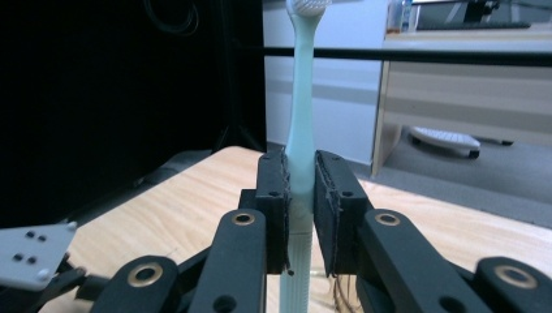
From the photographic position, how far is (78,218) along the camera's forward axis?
1197mm

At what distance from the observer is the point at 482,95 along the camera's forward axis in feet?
3.85

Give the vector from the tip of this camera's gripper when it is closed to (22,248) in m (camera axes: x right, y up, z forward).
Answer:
(-0.170, -0.050, 0.067)

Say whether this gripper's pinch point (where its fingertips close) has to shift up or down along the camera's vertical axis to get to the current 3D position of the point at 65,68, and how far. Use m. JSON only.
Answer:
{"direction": "up", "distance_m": 0.335}

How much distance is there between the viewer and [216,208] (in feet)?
1.35

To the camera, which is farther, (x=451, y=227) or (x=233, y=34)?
(x=233, y=34)

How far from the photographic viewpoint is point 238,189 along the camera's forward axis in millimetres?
453

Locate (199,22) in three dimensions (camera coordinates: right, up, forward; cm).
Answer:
(-37.8, 67.8, 141.8)

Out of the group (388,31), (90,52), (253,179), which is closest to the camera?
(253,179)

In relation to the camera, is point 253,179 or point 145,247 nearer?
point 145,247

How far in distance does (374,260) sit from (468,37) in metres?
1.35

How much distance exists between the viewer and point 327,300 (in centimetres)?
26.6

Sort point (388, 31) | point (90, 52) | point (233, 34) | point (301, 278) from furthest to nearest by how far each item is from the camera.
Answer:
point (233, 34)
point (388, 31)
point (90, 52)
point (301, 278)

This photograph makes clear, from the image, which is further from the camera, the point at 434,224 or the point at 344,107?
the point at 344,107

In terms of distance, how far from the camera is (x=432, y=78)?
1.25 m

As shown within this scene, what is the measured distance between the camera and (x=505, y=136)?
1.19m

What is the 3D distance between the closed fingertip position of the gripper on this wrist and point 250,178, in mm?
377

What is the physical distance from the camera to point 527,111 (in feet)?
3.65

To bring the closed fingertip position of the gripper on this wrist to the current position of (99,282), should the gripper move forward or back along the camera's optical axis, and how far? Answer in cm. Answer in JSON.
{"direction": "forward", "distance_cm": 14.9}

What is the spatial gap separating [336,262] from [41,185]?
1330 mm

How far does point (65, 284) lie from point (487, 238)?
0.44 meters

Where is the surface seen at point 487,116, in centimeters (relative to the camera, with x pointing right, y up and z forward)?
(90.6, 17.3, 119.3)

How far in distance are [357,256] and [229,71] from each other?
1488mm

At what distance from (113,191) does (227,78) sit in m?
0.77

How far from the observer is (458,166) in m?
1.63

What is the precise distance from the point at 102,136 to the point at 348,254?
1.35 m

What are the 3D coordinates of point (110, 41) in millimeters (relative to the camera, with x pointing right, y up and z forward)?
(-663, 467, 1127)
